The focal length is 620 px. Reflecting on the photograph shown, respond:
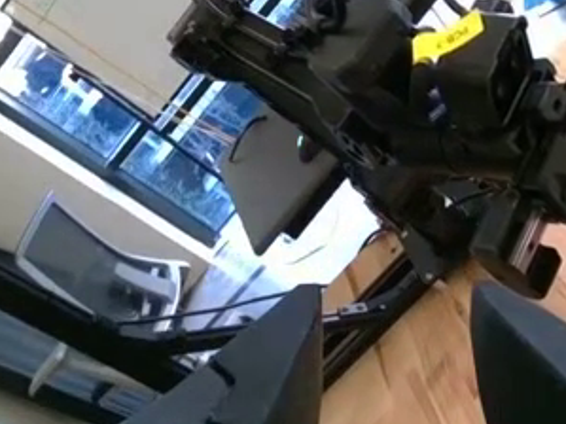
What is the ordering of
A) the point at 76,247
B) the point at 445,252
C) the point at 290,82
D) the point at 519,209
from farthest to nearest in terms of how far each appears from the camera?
the point at 76,247
the point at 445,252
the point at 290,82
the point at 519,209

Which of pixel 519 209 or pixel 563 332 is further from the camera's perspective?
pixel 519 209

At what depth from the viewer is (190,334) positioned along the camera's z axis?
75.6 centimetres

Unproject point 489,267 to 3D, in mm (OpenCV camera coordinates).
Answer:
(105, 28, 304)

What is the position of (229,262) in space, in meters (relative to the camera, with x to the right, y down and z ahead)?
(-0.307, 0.300, 3.760)

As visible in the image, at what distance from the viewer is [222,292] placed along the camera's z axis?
3.596m

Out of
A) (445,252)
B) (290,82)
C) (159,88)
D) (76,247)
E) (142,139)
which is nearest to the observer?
(290,82)

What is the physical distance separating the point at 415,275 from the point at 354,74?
0.458 metres

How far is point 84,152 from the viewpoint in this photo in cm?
378.5

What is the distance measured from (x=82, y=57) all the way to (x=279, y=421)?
135.77 inches

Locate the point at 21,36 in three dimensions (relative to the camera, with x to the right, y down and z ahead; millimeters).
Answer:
(-1426, -966, 3496)

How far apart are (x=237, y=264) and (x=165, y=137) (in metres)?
0.849

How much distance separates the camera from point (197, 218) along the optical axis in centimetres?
396.5

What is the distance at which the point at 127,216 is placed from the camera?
3818mm

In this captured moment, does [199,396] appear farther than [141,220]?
No

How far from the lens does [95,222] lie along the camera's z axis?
378.5cm

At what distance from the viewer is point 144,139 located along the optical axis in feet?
12.211

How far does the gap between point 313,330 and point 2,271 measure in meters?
0.686

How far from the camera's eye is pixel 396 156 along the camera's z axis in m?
0.406

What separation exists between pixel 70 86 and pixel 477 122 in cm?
360.6

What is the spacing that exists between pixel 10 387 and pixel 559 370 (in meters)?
3.484

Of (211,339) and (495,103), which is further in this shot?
(211,339)

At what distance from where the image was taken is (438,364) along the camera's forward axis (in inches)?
26.28
